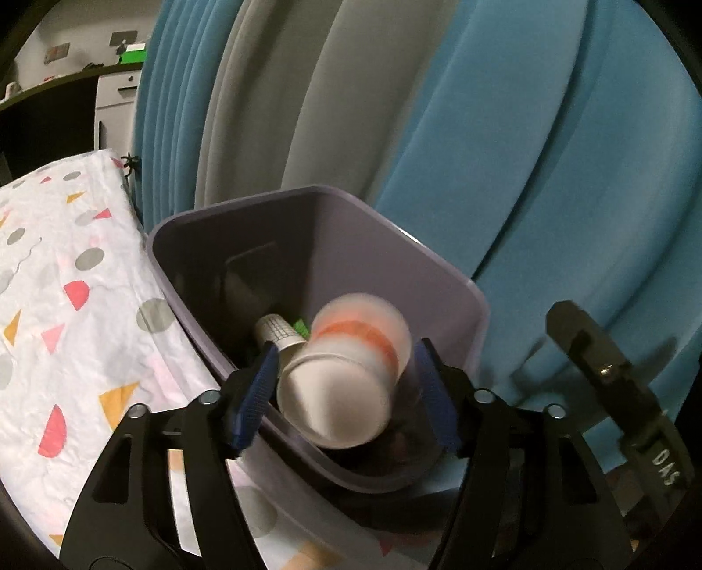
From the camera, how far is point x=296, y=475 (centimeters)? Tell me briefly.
It's roughly 11.5 centimetres from the lens.
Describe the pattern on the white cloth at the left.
It is scattered with simple shapes such as grey ovals, yellow triangles and pink half-rounds.
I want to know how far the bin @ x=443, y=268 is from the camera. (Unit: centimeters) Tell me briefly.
It's about 26.0 centimetres away.
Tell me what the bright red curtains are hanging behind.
The curtains aren't red; they are blue and grey, and they hang behind the bin.
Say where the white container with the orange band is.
Between the gripper's fingers, over the bin
